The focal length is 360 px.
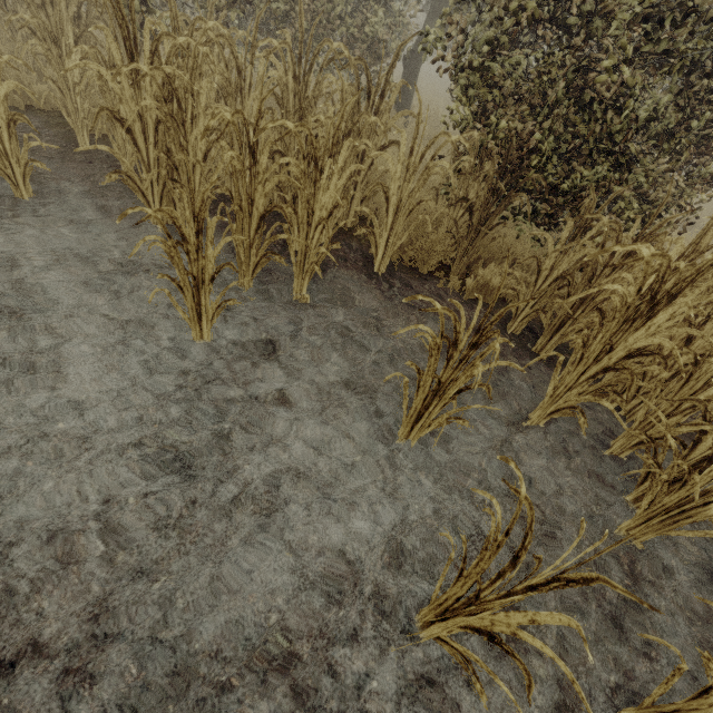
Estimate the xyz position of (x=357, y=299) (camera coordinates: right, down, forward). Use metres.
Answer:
(0.01, -0.59, 3.69)

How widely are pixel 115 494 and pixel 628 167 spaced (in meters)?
4.78

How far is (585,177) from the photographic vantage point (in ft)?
11.5

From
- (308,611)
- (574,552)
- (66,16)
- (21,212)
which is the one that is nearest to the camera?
(308,611)

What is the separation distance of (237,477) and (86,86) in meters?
5.76

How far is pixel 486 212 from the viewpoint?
3.98 metres

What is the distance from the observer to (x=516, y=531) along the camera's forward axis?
2.29 metres

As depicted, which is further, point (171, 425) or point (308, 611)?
point (171, 425)

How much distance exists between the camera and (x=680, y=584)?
2311 millimetres

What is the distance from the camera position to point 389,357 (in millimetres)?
3182

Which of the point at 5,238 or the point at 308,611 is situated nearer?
the point at 308,611

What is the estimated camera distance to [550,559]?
7.27 feet

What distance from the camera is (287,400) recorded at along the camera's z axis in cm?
259

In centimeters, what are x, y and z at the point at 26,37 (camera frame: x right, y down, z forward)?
(-492, -475, 530)

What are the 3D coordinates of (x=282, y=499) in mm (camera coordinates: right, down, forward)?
(-431, 834, 2076)

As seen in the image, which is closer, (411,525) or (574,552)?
(411,525)

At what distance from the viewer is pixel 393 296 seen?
12.8 ft

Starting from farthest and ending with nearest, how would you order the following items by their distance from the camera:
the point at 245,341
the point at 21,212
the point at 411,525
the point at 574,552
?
the point at 21,212 → the point at 245,341 → the point at 574,552 → the point at 411,525

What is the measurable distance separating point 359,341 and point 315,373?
1.95ft

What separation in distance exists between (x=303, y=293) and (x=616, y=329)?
2557 mm

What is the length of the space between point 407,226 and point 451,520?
376 cm

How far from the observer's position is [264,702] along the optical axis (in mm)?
1477

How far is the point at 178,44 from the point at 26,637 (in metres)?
3.93
